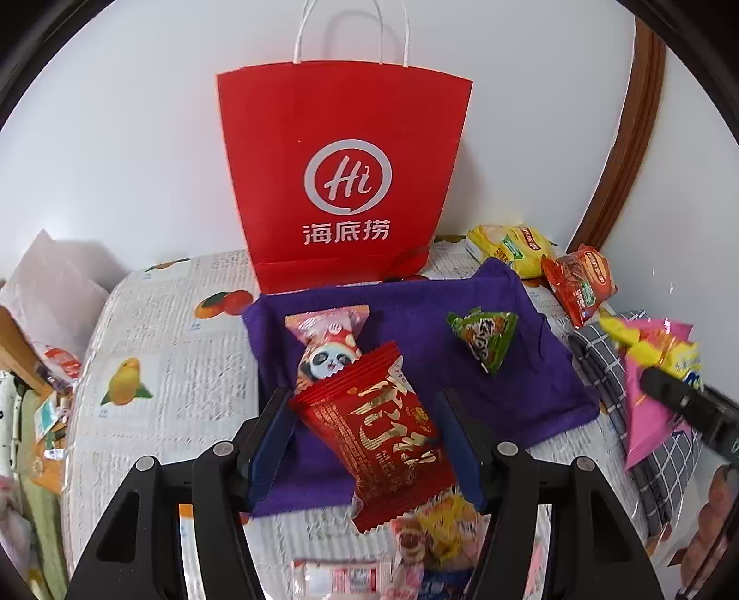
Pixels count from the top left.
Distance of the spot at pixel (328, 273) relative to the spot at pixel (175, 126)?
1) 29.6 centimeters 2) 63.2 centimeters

1)

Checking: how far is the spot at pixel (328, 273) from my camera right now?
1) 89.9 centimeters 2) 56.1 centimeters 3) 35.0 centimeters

3)

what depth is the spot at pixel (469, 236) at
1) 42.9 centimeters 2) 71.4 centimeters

1)

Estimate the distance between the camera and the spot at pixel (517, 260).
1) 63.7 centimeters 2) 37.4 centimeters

2)

